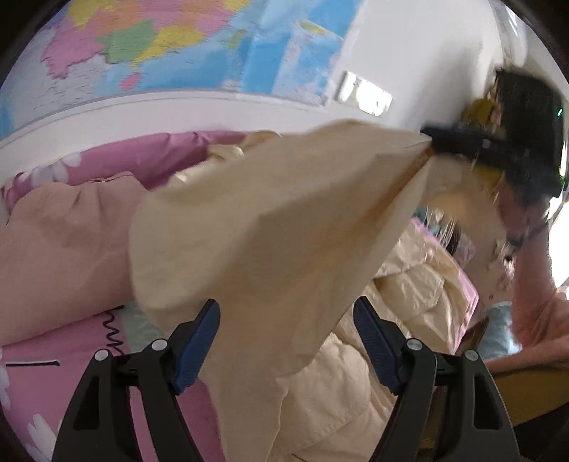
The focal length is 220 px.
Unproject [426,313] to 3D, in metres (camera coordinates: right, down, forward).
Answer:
(0.177, 0.089, 0.225)

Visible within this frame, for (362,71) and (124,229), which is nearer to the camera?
(124,229)

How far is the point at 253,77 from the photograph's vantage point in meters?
0.311

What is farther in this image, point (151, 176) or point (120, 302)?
point (151, 176)

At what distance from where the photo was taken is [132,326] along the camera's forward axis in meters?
0.163

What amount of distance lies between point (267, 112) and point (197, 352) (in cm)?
43.6

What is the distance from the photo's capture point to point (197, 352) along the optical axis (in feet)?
0.258

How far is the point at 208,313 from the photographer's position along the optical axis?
95 millimetres

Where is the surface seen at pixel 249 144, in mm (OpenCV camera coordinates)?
(-70, -187, 382)

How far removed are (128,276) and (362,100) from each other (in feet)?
2.041

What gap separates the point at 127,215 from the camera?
195 millimetres

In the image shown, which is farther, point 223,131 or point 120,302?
point 223,131

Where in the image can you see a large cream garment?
[277, 227]

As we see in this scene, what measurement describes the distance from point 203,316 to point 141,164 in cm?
33.3

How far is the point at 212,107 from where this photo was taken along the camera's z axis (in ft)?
1.046

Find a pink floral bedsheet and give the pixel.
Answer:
(32,376)

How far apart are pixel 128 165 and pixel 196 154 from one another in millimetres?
125

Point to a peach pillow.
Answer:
(64, 242)

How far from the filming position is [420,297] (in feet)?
0.780

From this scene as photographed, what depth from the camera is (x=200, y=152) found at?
1.140 ft
